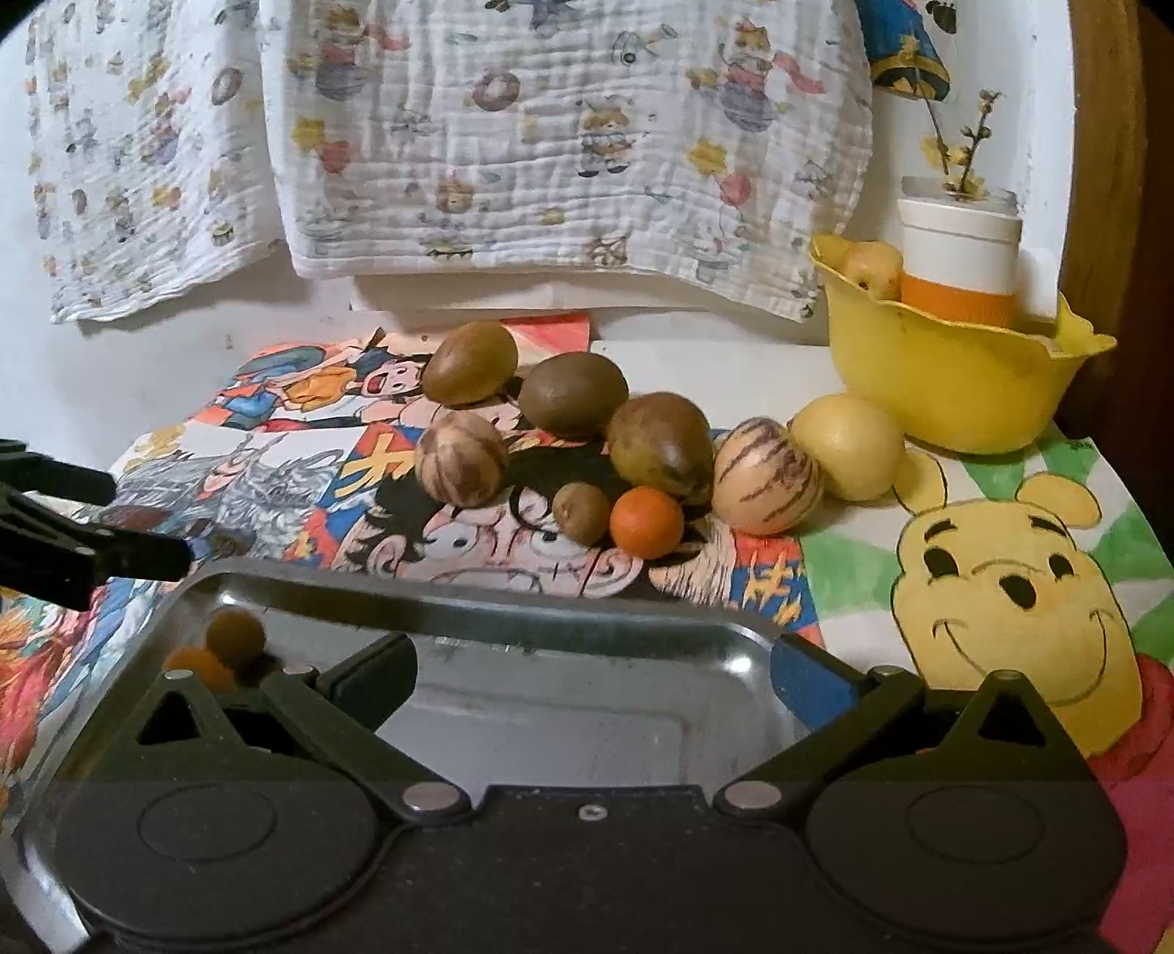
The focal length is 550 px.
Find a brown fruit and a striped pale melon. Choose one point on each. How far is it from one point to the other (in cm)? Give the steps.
Brown fruit: at (475, 359), depth ~ 35.4 cm
Striped pale melon: at (768, 481), depth ~ 22.5 cm
Offset across the image ~ 17.7 cm
Depth offset = 35.4 - 22.5 = 12.9 cm
Distance = sqrt(offset across the image**2 + depth offset**2) = sqrt(17.7**2 + 12.9**2) = 21.9 cm
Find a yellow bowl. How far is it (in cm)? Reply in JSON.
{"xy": [968, 389], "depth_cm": 24.2}
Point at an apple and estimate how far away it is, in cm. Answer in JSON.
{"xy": [874, 266], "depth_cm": 30.2}
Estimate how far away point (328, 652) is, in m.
0.210
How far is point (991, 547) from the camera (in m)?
0.230
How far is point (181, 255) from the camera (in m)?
0.413
